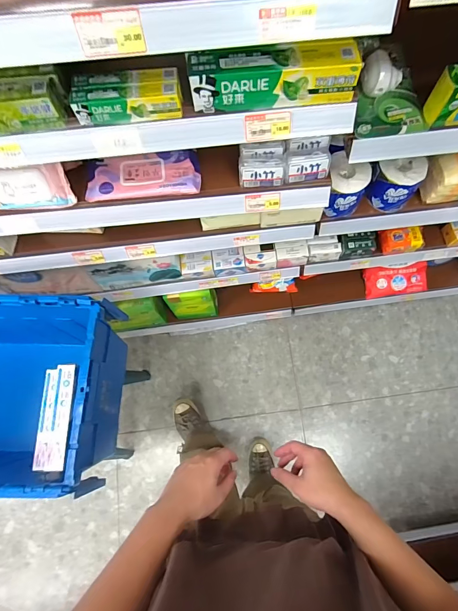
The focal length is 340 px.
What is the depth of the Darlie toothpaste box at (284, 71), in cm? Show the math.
Endpoints: (189, 84), (362, 68)
Physical size ≈ 25.0 cm
Size in pixels = √((362 - 189)² + (84 - 68)²) = 174 px
Distance = focal length × physical size / size in pixels = 340 × 25.0 / 174 = 48.9 cm
